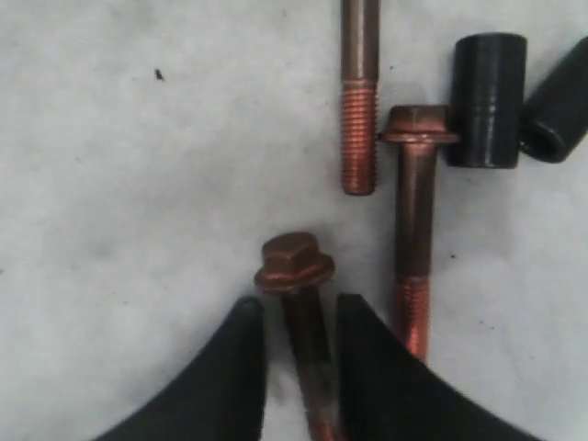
how far away is the point at (337, 56) from the camera in this shot
I need it in cm. Answer in a sentence.
The distance from the camera to the point at (337, 56) comes out to 11.7 cm.
So how far away from us is the point at (107, 397) in this picture? I need it in cm. Answer in a sentence.
The camera is separated from the point at (107, 397) by 11.3 cm.
More than 20 cm between the camera and the point at (140, 225)?
No.
Give me the range from the camera to the point at (223, 118). I need it in cm. Answer in a sentence.
The point at (223, 118) is at a depth of 11.2 cm.
What depth does the camera see the point at (95, 55) at? I need it in cm. Answer in a sentence.
Relative to the camera, the point at (95, 55) sits at a depth of 10.4 cm.
How far from the camera would you say the point at (235, 209) is? I need it in cm. Answer in a sentence.
The distance from the camera to the point at (235, 209) is 11.5 cm.
